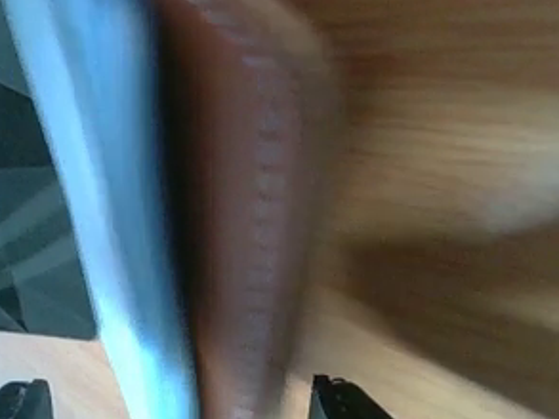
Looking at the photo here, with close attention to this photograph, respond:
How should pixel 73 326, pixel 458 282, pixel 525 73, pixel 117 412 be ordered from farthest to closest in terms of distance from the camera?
pixel 117 412, pixel 73 326, pixel 458 282, pixel 525 73

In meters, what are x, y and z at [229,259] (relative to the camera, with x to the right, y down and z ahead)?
(-0.006, 0.006, 0.085)

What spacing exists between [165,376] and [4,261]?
53 millimetres

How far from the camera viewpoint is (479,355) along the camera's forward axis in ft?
0.30

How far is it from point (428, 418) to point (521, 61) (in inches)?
2.33

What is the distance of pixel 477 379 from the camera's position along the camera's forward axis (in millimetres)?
95

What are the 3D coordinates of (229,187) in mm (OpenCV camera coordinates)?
(-5, -2, 78)

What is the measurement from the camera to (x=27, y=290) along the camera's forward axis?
0.14 metres

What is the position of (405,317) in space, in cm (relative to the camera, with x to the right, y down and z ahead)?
(1.6, 1.3, 9.9)

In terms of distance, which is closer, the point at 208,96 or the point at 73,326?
the point at 208,96

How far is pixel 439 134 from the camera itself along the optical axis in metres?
0.08

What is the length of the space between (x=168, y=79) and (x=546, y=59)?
37mm

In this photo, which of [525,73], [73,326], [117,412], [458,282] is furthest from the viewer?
[117,412]

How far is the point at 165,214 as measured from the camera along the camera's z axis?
0.09 metres

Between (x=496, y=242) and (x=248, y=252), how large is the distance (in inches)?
0.99

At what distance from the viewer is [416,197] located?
3.32 inches

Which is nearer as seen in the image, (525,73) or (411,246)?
(525,73)

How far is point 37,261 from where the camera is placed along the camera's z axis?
13.8 centimetres

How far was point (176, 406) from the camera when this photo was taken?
11.0cm

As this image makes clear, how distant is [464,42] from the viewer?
6.8cm

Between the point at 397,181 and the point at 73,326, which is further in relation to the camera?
the point at 73,326

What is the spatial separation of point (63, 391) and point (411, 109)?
26.7 centimetres
